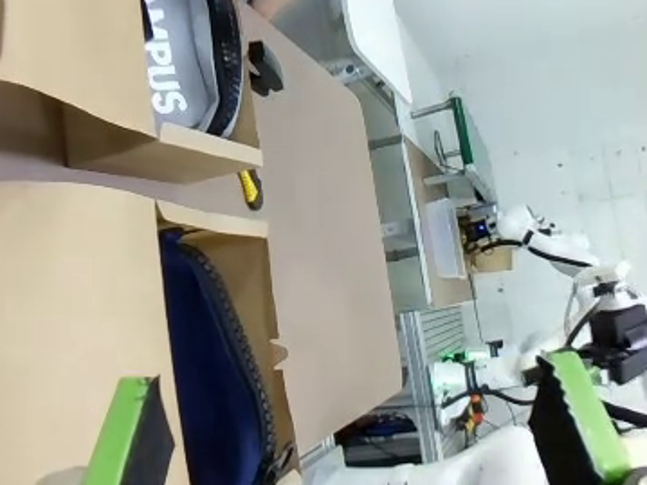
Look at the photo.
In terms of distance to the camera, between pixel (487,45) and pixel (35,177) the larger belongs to pixel (487,45).
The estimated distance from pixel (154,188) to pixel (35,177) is 0.15 m.
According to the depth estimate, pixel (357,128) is 1.26 m from the camera.
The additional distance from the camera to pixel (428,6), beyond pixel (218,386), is 2.60 m.
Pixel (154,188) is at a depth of 0.59 m.
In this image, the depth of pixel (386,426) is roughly 2.52 m.
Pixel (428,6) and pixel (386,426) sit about 1.99 m from each other.
